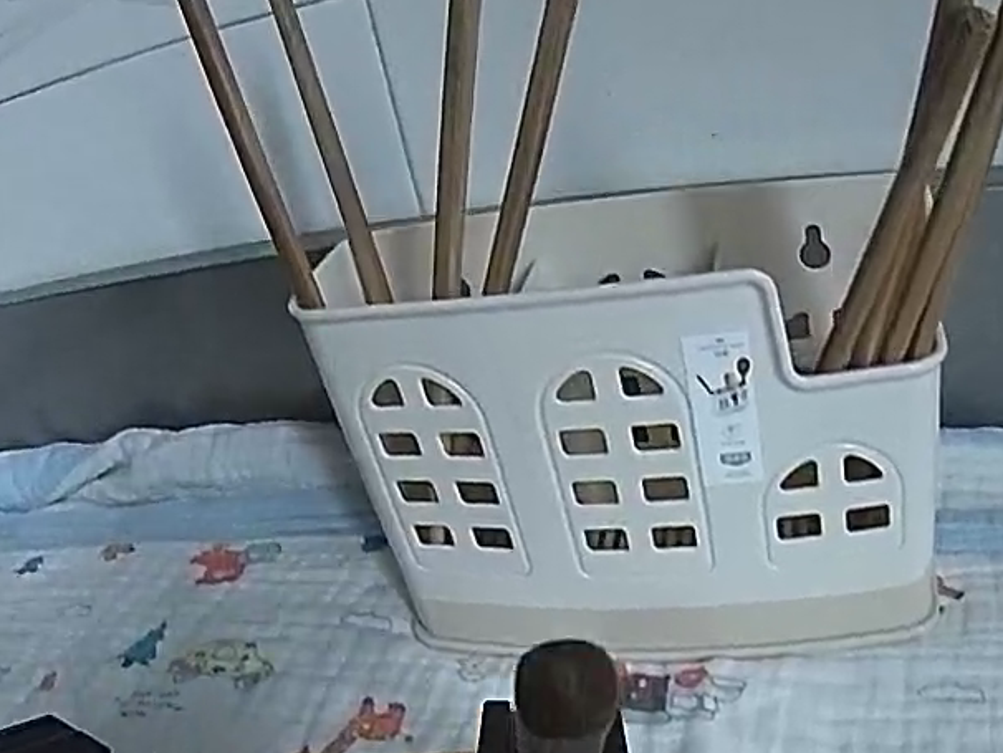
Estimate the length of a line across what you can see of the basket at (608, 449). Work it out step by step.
Physical span ≈ 18.6 cm
Edges: (356, 462), (939, 394)
Span in the image = sqrt((939 - 356)^2 + (462 - 394)^2) = 587 px
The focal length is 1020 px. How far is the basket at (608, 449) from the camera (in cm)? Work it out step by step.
Distance from the camera = focal length * physical span / span in the image = 1020 * 18.6 / 587 = 32.3 cm
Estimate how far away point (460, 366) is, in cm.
29.6
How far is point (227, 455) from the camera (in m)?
0.48
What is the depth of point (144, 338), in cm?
49.1
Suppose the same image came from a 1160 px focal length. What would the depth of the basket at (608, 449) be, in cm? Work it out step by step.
Distance from the camera = focal length * physical span / span in the image = 1160 * 18.6 / 587 = 36.8 cm
